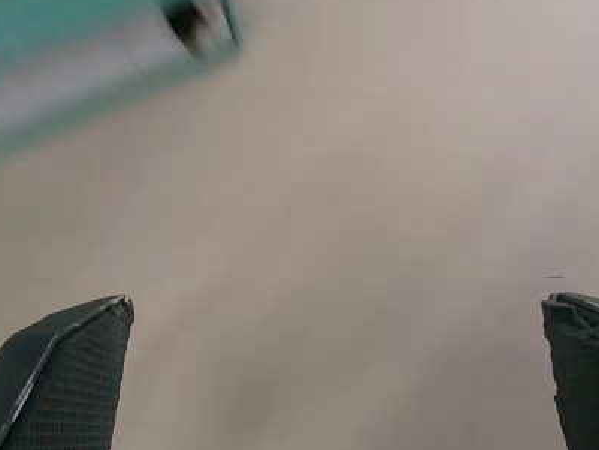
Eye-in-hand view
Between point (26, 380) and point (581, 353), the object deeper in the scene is point (581, 353).
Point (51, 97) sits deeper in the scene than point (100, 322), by 117 millimetres.
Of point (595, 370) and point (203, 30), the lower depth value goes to point (595, 370).
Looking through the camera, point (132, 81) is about 211 millimetres away.
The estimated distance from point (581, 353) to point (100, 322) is 72 millimetres.
